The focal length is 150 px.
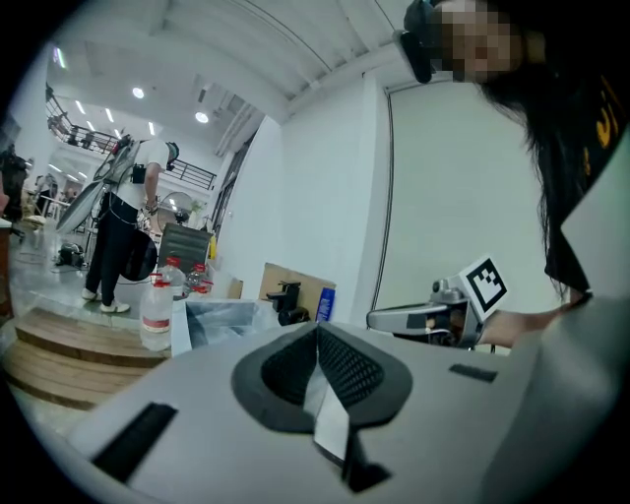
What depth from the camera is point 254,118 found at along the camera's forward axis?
10.555 feet

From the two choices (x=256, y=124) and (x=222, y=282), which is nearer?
(x=222, y=282)

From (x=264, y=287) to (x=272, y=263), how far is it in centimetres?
17.7

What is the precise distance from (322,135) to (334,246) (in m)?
0.863

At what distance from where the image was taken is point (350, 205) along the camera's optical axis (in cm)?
63.1

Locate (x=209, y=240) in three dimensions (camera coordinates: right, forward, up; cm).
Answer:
(-107.6, 131.4, 9.2)

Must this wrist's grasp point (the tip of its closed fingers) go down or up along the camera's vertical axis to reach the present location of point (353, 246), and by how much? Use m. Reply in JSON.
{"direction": "up", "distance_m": 0.066}

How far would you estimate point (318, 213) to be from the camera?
0.776 m

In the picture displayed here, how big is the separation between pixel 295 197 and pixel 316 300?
2.197 feet

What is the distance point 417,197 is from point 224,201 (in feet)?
13.612

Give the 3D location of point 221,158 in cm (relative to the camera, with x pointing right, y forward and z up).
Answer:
(-352.1, 453.0, 342.8)

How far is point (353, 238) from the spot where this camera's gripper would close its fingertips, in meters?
0.511

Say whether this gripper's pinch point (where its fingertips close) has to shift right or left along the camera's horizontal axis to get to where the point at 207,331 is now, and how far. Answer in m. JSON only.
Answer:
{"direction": "left", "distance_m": 0.469}

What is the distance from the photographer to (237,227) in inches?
62.21

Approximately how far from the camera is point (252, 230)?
128.3 centimetres

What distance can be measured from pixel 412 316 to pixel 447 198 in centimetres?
69.7

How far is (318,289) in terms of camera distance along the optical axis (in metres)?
0.636

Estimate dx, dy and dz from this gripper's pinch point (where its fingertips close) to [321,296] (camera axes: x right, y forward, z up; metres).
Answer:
(0.015, 0.448, -0.129)

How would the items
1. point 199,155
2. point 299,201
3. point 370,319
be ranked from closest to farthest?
1. point 370,319
2. point 299,201
3. point 199,155

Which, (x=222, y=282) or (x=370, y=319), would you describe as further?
(x=222, y=282)

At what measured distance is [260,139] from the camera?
197.7cm

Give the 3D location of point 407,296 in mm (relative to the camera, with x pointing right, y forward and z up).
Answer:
(402, 577, -207)

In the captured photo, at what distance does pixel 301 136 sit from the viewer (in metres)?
1.112

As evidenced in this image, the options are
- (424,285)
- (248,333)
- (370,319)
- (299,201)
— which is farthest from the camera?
(299,201)

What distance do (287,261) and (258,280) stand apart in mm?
350

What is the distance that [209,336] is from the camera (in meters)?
0.477

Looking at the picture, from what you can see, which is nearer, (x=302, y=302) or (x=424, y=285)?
(x=424, y=285)
